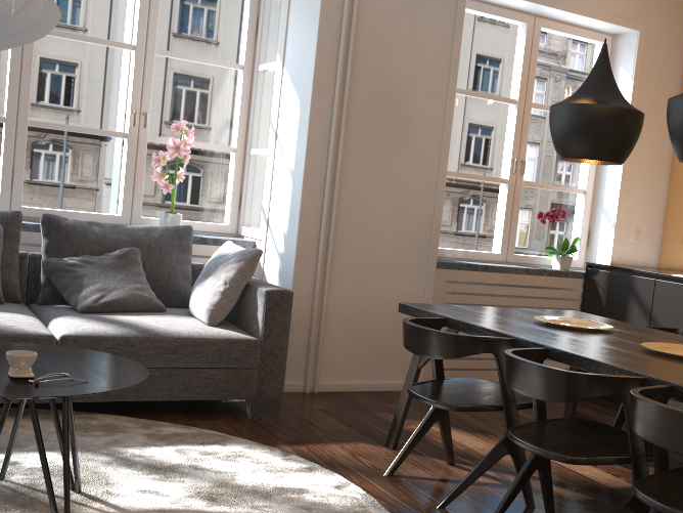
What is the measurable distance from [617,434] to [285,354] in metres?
1.90

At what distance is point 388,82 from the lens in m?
5.29

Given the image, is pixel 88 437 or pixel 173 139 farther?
pixel 173 139

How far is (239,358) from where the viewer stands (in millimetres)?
4433

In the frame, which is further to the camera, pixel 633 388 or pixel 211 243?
pixel 211 243

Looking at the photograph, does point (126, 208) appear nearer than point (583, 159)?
No

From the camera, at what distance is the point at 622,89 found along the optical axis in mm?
6202

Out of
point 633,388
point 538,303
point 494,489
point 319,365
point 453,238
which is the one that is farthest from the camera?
point 453,238

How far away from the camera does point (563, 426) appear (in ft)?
10.5

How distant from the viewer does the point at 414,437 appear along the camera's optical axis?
12.6 ft

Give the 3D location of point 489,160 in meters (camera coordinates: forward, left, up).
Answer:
(53.20, -8.76, 5.69)

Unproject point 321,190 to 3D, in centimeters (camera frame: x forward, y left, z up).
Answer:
(518, 11, 37)

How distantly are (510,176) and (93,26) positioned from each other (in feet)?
178

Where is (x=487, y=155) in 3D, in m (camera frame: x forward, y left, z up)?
(53.19, -8.63, 5.99)

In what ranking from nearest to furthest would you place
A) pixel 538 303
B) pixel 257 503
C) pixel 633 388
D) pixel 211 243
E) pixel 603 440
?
pixel 633 388, pixel 603 440, pixel 257 503, pixel 211 243, pixel 538 303

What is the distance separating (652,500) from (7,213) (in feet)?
11.9

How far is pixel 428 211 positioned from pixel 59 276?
2156mm

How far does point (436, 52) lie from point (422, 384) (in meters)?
2.41

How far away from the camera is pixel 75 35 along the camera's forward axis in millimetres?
5434

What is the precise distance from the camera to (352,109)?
17.1 feet

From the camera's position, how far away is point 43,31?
303cm

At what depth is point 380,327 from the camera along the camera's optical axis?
5.44 metres

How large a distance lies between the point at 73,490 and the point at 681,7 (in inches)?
204
